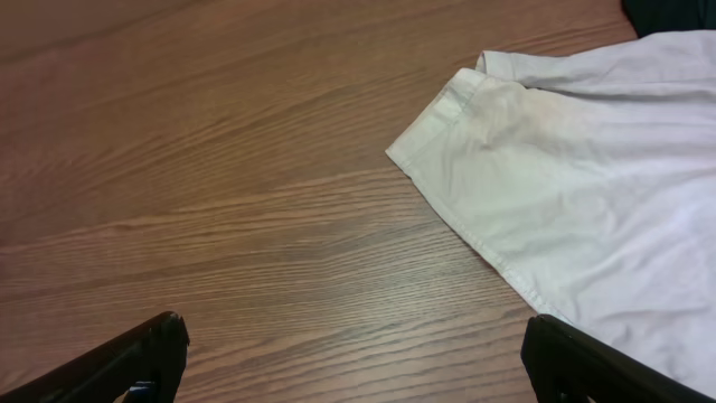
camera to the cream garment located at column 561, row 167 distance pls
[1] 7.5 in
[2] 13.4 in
2

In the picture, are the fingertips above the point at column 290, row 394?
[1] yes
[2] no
1

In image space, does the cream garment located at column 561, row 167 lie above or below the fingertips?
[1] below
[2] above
2

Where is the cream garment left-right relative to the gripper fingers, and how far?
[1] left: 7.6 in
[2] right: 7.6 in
2

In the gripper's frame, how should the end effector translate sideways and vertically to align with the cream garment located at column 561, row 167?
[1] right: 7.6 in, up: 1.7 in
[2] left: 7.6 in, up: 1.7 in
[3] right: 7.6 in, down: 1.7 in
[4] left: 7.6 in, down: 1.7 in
3

